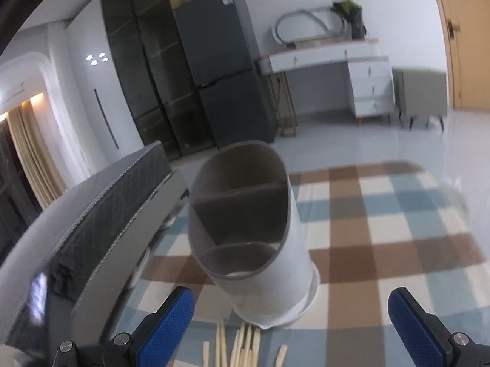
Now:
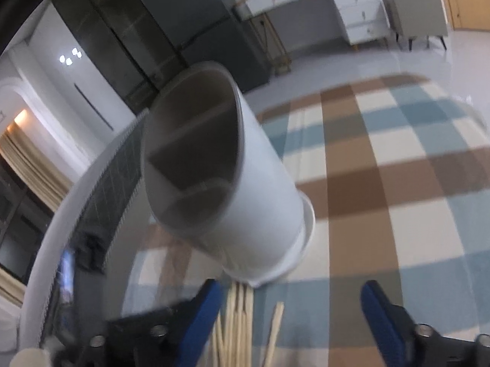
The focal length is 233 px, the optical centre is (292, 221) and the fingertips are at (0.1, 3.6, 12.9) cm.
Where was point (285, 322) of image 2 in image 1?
[287, 360]
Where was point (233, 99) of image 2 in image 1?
[284, 180]
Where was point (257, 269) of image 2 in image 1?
[267, 316]
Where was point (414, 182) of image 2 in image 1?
[400, 260]
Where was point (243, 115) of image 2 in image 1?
[290, 196]
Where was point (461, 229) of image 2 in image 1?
[434, 298]
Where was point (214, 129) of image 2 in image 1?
[262, 200]
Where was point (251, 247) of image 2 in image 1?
[269, 299]
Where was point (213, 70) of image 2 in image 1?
[266, 146]
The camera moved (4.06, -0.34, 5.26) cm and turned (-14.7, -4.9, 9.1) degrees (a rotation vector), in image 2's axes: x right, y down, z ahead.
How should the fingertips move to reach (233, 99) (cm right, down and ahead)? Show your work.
Same point in image 1: (284, 180)
Lens distortion: too large to triangulate
Estimated depth ≈ 14.2 cm
Right of the camera ≈ -4.1 cm
Down from the camera ≈ -8.5 cm
Offset = (right, down, depth) − fingertips = (-4.1, -8.5, 14.2) − (0.1, 3.6, 12.9) = (-4.2, -12.1, 1.3) cm
Is that point where the fingertips would close? no
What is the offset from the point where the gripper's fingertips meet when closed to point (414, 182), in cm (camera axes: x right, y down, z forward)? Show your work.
Same point in image 1: (400, 260)
Lens distortion: significant, but it mostly cancels in the depth
Corrected for the turn = (400, 260) rotated by (14.7, 4.9, -9.1) degrees = (425, 180)
Parallax in x = 425 − 414 = 11 px
Pixels from centre = 425 − 292 = 133 px
Depth = (focal length × move right − pixels from centre × move ahead) / parallax = (233 × 4.06 − 133 × 5.26) / 11 = (945.98 − 699.58) / 11 = 246.4 / 11 = 22.4 cm
Right of the camera ≈ 13.1 cm
Down from the camera ≈ -4.2 cm
Offset = (right, down, depth) − fingertips = (13.1, -4.2, 22.4) − (0.1, 3.6, 12.9) = (13.0, -7.8, 9.5) cm
Is that point where the fingertips would close? no
